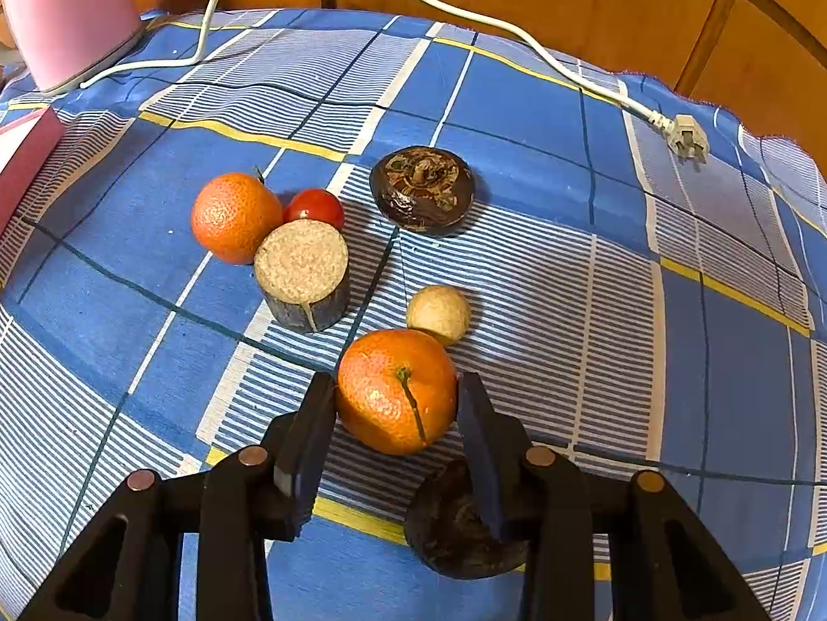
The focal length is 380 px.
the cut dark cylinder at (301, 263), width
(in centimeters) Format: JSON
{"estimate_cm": 3.3}
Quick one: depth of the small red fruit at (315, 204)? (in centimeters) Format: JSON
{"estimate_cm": 15.0}
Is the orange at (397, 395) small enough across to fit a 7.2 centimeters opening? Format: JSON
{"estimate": true}
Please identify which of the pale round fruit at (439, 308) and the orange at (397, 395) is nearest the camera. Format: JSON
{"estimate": "orange"}
